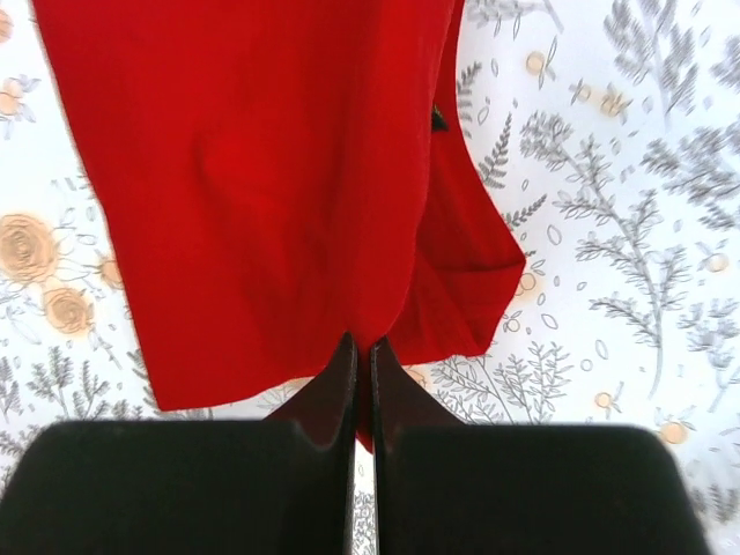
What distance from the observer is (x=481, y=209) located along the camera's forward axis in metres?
0.22

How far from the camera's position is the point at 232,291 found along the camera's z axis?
0.23 metres

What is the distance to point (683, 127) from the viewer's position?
0.21 m

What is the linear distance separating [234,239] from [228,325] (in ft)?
0.14

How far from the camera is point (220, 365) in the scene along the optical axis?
0.775ft

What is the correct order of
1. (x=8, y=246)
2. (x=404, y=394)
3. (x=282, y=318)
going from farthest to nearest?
(x=8, y=246)
(x=282, y=318)
(x=404, y=394)

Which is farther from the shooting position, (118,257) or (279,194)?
(118,257)

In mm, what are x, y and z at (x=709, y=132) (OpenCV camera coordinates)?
(162, -72, 215)

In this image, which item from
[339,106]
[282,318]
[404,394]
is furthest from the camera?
[282,318]

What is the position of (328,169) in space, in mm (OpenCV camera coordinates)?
(-19, -53, 213)

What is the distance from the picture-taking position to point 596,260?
0.23 m

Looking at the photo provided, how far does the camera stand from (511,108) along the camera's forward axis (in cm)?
22.0

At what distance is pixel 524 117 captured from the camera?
0.22 metres

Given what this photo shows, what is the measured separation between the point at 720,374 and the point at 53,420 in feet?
1.25

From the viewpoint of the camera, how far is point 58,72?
0.23 m

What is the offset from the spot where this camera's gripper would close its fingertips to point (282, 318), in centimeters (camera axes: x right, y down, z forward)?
(-4.3, -0.1, 8.1)

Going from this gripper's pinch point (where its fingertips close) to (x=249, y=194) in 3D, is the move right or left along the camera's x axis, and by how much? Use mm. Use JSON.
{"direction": "left", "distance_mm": 57}

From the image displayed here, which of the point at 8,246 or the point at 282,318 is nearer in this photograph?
the point at 282,318

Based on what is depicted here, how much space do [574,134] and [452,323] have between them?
0.11 metres

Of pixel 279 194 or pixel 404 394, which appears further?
pixel 279 194

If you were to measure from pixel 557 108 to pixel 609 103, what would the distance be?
0.02 meters

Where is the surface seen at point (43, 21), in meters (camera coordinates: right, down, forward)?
(-0.161, -0.129, 0.222)

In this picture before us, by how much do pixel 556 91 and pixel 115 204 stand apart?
228 mm

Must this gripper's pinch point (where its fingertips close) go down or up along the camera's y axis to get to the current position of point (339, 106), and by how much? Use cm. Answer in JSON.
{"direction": "up", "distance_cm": 9.9}

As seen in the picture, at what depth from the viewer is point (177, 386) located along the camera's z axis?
24.4 cm

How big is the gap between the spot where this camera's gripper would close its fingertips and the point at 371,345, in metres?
0.02

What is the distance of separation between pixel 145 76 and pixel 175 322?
4.78 inches
